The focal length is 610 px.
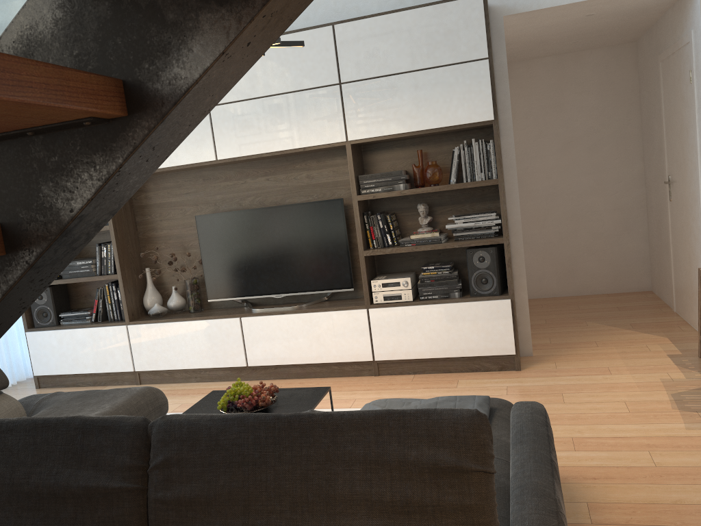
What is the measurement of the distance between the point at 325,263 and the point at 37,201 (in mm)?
3676

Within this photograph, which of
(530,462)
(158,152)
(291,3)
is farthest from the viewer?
(530,462)

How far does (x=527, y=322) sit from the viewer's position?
4.41 meters

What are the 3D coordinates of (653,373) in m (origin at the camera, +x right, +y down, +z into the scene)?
(1.89, 0.69, 3.79)

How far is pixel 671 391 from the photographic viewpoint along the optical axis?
348 cm

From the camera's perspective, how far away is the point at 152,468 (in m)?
1.14

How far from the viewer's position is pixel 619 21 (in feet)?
15.6

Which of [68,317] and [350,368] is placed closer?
[350,368]

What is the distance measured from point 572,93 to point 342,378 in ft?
12.0

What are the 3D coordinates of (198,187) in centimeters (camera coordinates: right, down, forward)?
(-122, -61, 489)

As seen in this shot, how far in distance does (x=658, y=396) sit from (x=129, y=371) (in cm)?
384

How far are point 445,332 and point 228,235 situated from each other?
1.83 metres

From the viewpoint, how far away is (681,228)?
4.73m

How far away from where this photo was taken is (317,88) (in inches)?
166

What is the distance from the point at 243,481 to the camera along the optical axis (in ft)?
3.55

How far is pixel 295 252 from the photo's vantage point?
4.62 metres

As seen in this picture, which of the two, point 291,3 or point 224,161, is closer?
point 291,3

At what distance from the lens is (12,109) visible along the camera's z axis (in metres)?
0.71

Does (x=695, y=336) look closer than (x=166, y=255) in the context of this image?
Yes

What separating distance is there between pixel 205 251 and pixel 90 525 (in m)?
3.76

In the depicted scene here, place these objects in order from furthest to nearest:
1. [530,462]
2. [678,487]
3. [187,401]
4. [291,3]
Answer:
[187,401] > [678,487] > [530,462] > [291,3]

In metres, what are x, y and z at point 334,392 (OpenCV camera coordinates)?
(-0.11, 0.89, 4.19)

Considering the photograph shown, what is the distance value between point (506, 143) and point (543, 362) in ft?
5.11
